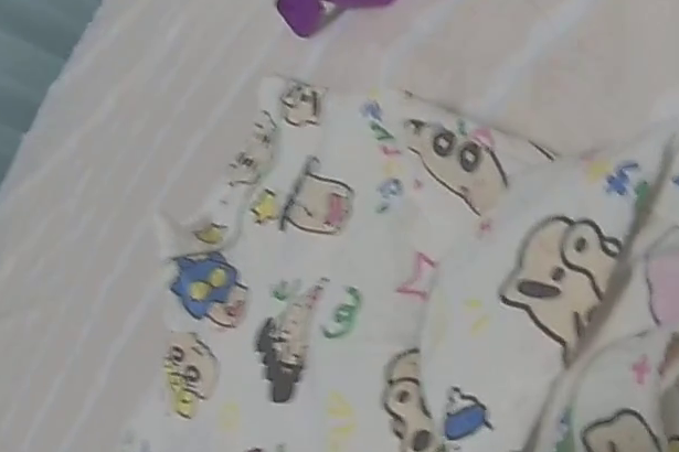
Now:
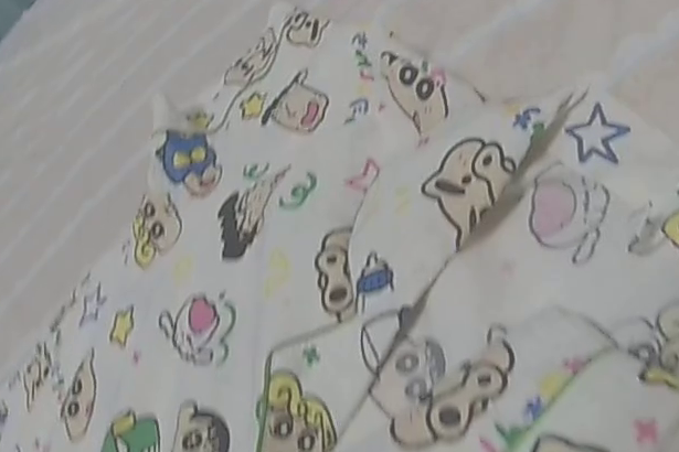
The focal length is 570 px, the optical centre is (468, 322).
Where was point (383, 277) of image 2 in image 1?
[475, 415]
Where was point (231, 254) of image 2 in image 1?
[280, 395]
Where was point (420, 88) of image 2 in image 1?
[463, 158]
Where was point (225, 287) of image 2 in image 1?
[283, 437]
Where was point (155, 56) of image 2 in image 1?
[153, 163]
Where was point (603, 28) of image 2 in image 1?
[672, 26]
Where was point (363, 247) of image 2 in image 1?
[440, 379]
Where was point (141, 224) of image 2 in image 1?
[173, 368]
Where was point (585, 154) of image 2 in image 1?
out of view
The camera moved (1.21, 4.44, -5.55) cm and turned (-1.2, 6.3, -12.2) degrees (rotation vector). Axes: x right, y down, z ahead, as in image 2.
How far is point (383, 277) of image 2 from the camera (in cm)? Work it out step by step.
Match in image 1: (475, 415)
Lens distortion: small
Corrected for the turn = (475, 415) rotated by (1.2, -6.3, 12.2) degrees = (394, 396)
Disparity in y = 396 - 277 = 119 px
Pixels from centre = 396 - 322 = 74 px
Depth = (focal length * move down - pixels from centre * move ahead) / disparity = (570 * 4.44 - 74 * (-5.55)) / 119 = (2530.8 - (-410.7)) / 119 = 2941.5 / 119 = 24.7 cm
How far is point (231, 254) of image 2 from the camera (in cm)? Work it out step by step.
Match in image 1: (280, 395)
Lens distortion: too large to triangulate
Depth by eye ≈ 30.3 cm
